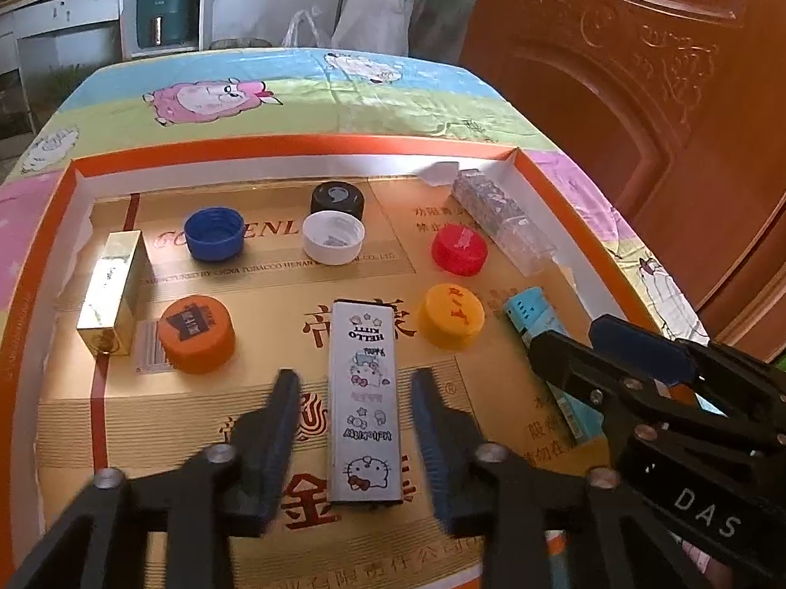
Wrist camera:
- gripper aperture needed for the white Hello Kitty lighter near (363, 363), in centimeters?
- Probably around 2.4cm.
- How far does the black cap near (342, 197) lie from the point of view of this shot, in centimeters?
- I'd estimate 20.8cm.
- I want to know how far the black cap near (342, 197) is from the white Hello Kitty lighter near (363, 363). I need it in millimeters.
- approx 104mm
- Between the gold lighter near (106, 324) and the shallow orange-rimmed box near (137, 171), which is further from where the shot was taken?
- The shallow orange-rimmed box lies farther out.
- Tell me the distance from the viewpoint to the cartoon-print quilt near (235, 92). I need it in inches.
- Close to 12.6in.
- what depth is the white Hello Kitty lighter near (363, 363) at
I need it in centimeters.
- About 13.8cm.
